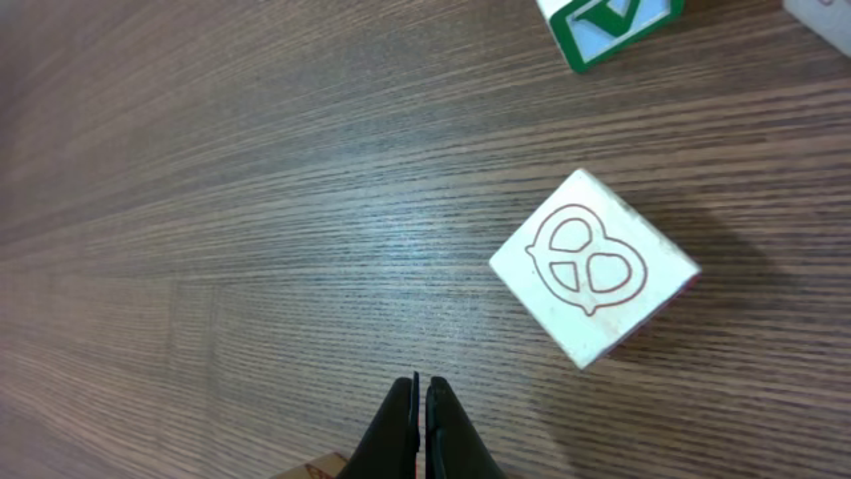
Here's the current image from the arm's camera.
Measuring in pixels up from the bottom edge of the photo, is the green-lettered cube located at [595, 25] at a lesser height than the pale wooden cube located at [589, 265]? no
If a hook dragged the pale wooden cube located at [589, 265] horizontally until it lined up with the picture's centre, would it move right or left? left
Panning which way, right or left, would be sensible if you want the green-lettered cube located at [595, 25] centred in the shot? right
If rows were numbered upward starting from the bottom edge, which of the pale wooden cube located at [589, 265] or the green-lettered cube located at [595, 25] would be in a higher-numbered row? the green-lettered cube
Would the green-lettered cube located at [595, 25] mostly fit inside a crop of the image's left half? no
